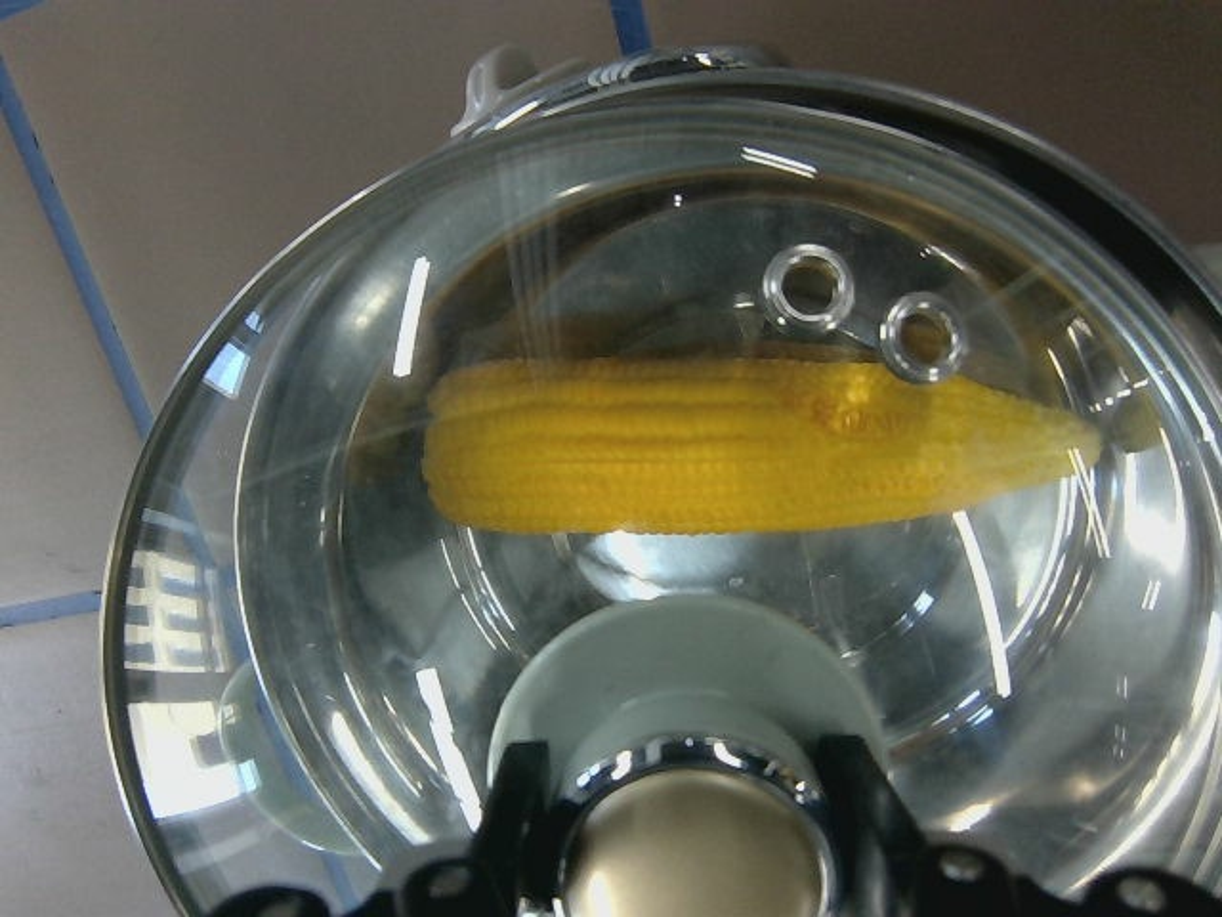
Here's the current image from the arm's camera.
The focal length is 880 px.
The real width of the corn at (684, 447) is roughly 0.044 m.
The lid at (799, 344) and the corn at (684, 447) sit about 0.040 m from each other.
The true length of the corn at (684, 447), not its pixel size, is 0.172 m.
